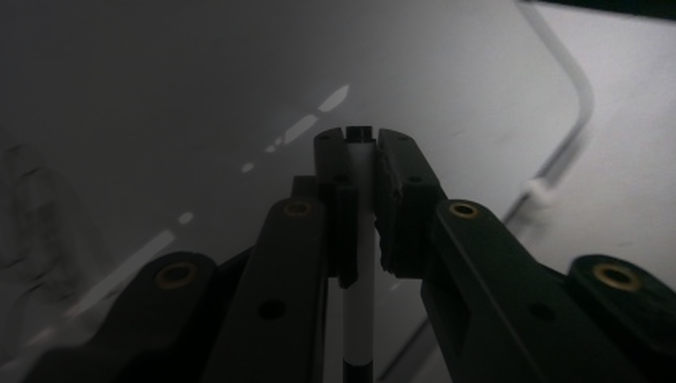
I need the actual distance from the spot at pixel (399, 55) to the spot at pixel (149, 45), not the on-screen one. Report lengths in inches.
About 5.7 inches.
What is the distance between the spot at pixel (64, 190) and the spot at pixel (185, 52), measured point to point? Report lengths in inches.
About 3.5 inches.
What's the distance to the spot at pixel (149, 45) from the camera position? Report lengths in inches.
About 7.0 inches.
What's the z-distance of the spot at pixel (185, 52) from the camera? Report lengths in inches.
About 7.2 inches.
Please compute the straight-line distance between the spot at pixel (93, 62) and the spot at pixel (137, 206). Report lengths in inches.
About 3.0 inches.
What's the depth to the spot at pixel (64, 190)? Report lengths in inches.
About 6.2 inches.
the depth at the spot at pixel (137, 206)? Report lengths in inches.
About 6.4 inches.
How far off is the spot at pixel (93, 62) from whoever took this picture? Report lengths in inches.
About 6.7 inches.
